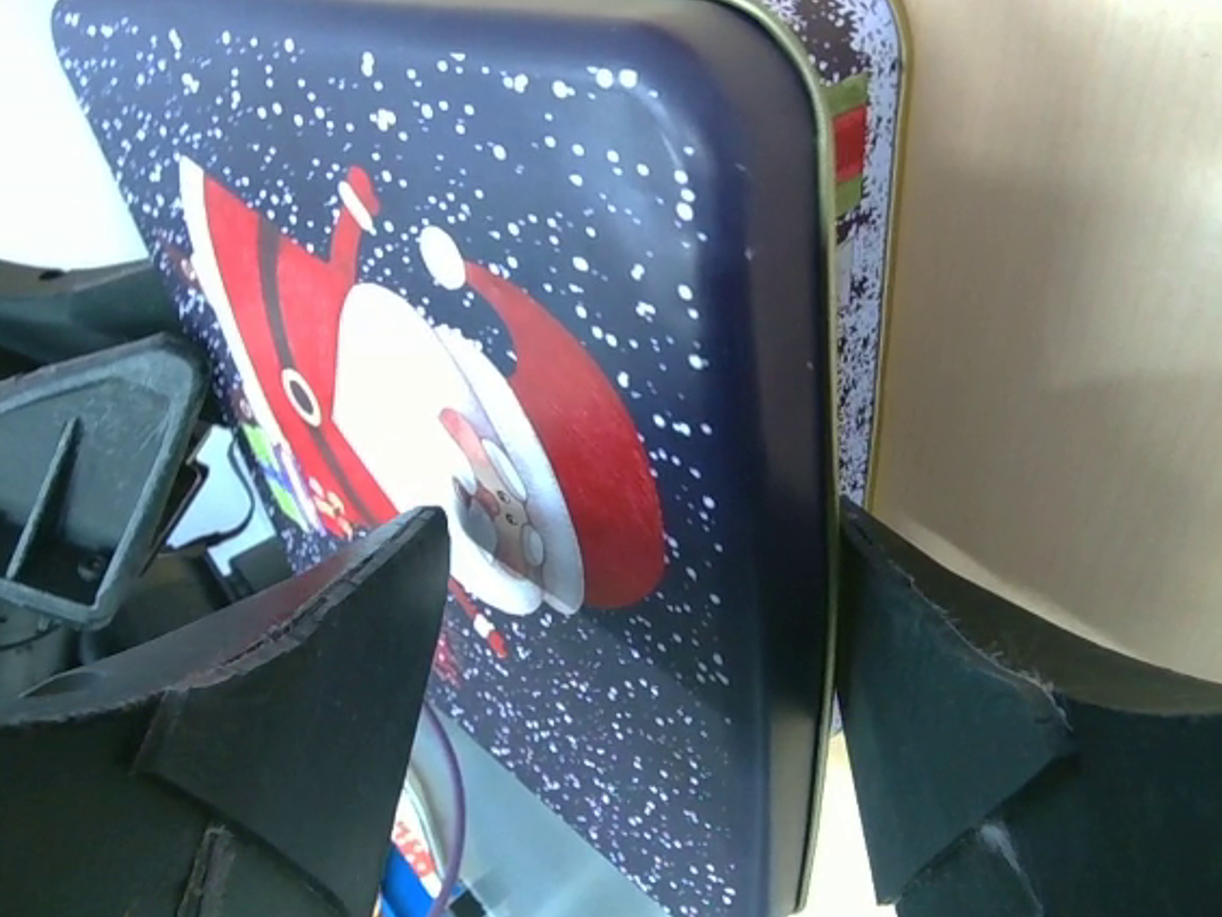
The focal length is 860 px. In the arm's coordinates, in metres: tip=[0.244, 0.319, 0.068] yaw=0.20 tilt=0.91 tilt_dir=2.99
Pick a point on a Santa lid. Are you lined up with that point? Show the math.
Santa lid: pixel (561, 405)
Where the gripper would land if lowered straight down: (629, 523)
Gap right in the image ≈ 0.010 m (measured in the arm's xy plane; from this camera angle, the point appears left of the landing spot)
Gap up in the image ≈ 0.037 m
Image right, in the arm's axes = (cos(yaw), sin(yaw)) = (cos(0.20), sin(0.20)) = (0.980, 0.199)
Image up, in the arm's axes = (-sin(yaw), cos(yaw)) = (-0.199, 0.980)
Move = gap right × image right + gap up × image up = 0.010 × (0.980, 0.199) + 0.037 × (-0.199, 0.980) = (0.002, 0.038) m
New position = tip + move = (0.244, 0.319) + (0.002, 0.038) = (0.246, 0.357) m
Length of the move = √(0.002² + 0.038²) = 0.038 m
Lined up (within 0.02 m)? 0.038 ≥ 0.02, so no
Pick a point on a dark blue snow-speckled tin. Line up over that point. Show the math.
Dark blue snow-speckled tin: pixel (513, 223)
Where the gripper would land if lowered straight down: (629, 523)
Gap right in the image ≈ 0.005 m (measured in the arm's xy plane; from this camera angle, the point appears left of the landing spot)
Gap up in the image ≈ 0.062 m
Image right, in the arm's axes = (cos(yaw), sin(yaw)) = (cos(0.20), sin(0.20)) = (0.980, 0.199)
Image up, in the arm's axes = (-sin(yaw), cos(yaw)) = (-0.199, 0.980)
Move = gap right × image right + gap up × image up = 0.005 × (0.980, 0.199) + 0.062 × (-0.199, 0.980) = (-0.007, 0.062) m
New position = tip + move = (0.244, 0.319) + (-0.007, 0.062) = (0.237, 0.381) m
Length of the move = √((-0.007)² + 0.062²) = 0.062 m
Lined up already (within 0.02 m)? 0.062 ≥ 0.02, so no
